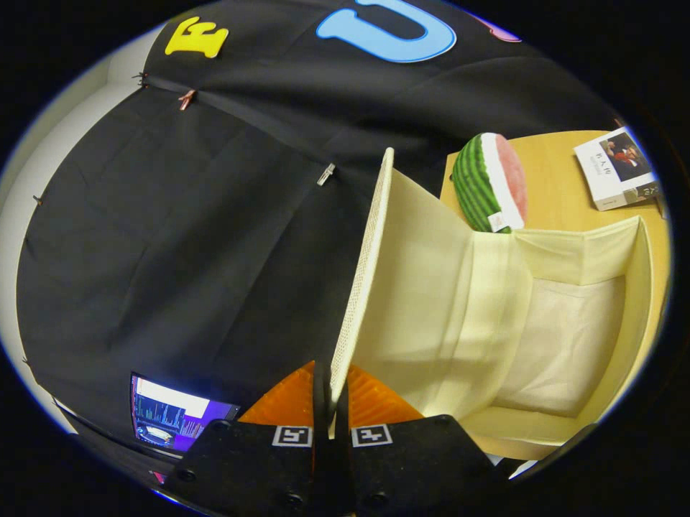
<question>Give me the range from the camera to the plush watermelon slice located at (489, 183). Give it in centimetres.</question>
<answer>36.3</answer>
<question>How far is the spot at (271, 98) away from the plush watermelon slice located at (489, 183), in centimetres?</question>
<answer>80.6</answer>
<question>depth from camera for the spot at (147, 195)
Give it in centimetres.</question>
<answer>57.6</answer>
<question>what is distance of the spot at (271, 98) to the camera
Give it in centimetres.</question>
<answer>65.3</answer>
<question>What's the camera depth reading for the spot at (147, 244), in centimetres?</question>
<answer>58.0</answer>
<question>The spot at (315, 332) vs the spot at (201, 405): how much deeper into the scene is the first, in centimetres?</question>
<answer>35.1</answer>
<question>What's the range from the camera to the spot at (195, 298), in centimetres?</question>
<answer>66.3</answer>
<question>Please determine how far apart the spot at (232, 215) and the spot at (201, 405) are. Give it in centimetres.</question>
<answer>76.3</answer>
